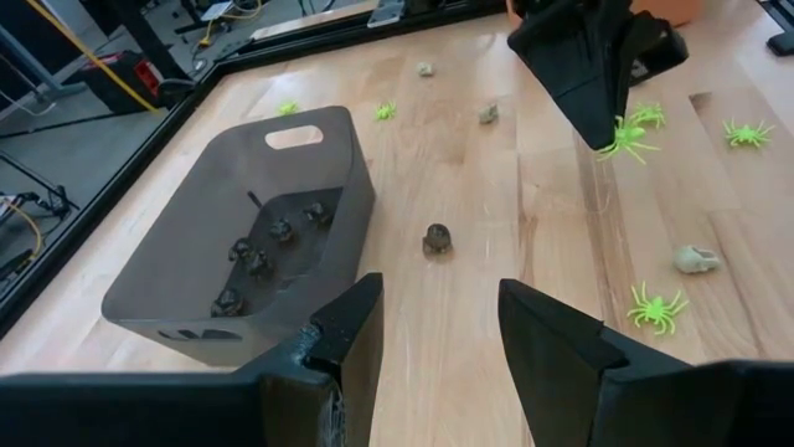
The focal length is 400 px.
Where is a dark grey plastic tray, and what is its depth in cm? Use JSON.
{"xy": [178, 273], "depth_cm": 30.4}
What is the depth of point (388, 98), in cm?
48.0
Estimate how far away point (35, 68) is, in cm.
352.3
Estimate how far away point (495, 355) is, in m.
0.241
